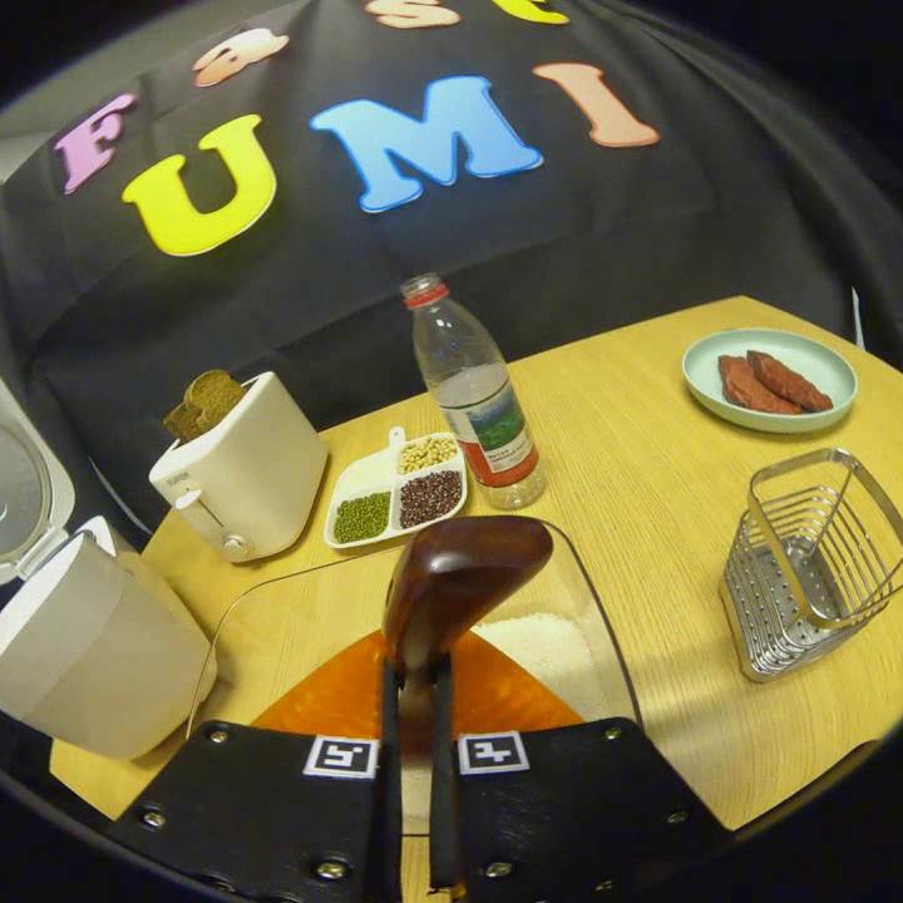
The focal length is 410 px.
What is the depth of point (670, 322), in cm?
51.6
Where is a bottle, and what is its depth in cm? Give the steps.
Pixel: (463, 371)
Edge pixels: (439, 407), (507, 373)
Span in the image = sqrt((507 - 439)^2 + (407 - 373)^2) = 76 px
Real span: about 5.6 cm
Distance = focal length * real span / span in the image = 410 * 5.6 / 76 = 30.2 cm
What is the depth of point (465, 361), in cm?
27.3
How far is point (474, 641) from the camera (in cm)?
12.3
